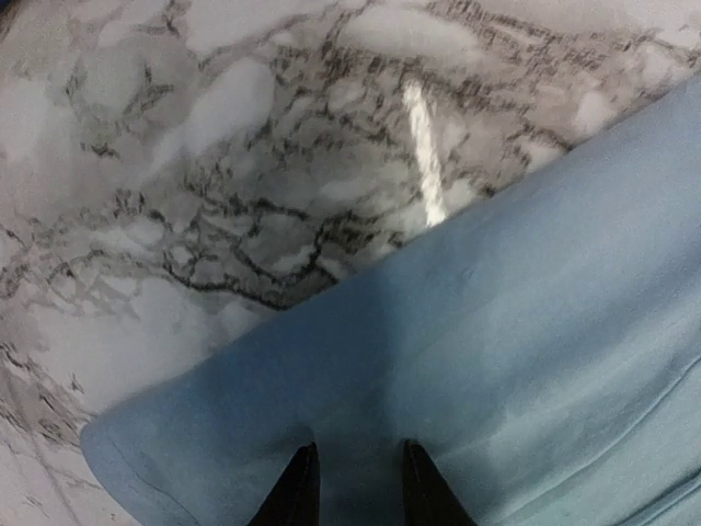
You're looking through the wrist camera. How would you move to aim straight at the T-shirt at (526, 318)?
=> Right by 0.042m / up by 0.039m
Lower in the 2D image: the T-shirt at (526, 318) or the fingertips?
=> The fingertips
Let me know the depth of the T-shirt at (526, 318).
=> 0.088m
